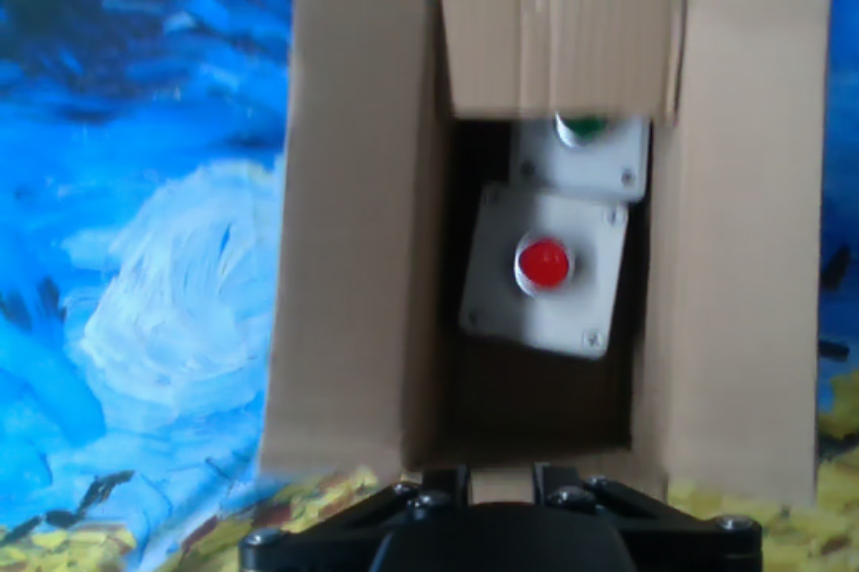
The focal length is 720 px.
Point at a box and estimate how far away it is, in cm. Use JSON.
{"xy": [398, 398], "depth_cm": 28.7}
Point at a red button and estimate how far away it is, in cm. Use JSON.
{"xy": [543, 261], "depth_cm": 33.4}
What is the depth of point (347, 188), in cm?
28.5
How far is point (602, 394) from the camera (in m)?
0.417
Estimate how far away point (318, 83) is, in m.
0.285
